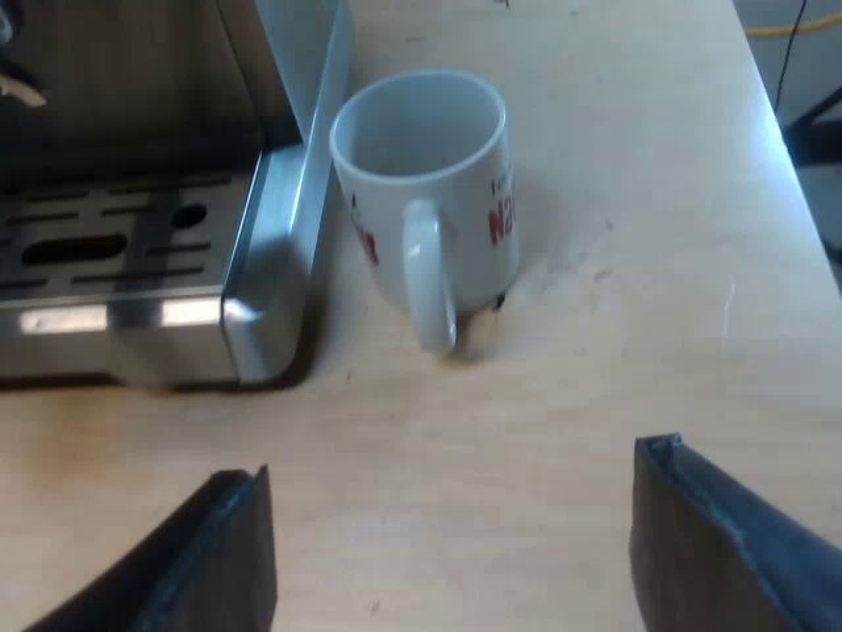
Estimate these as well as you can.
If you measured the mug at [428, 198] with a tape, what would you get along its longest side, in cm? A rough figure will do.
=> Approx. 12 cm
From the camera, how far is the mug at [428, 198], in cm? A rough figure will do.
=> Approx. 34 cm
